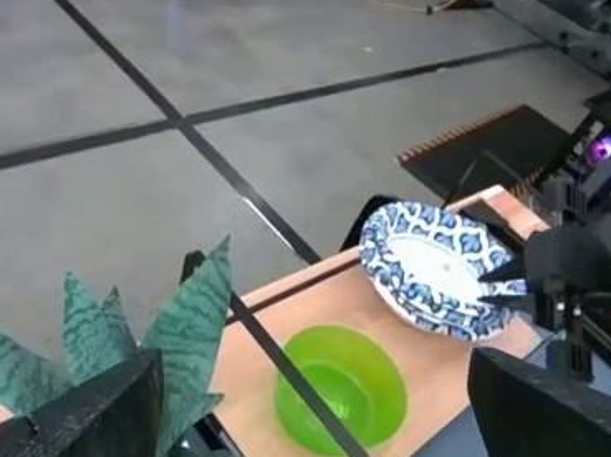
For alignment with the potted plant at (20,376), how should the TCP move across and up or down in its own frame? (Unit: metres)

Left by 0.149 metres; down by 0.095 metres

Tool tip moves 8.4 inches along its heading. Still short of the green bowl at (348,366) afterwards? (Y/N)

Y

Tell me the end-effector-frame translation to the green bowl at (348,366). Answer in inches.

Right by 2.7 inches; down by 8.3 inches; forward by 15.1 inches

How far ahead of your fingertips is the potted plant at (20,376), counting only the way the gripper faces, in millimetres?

163 millimetres

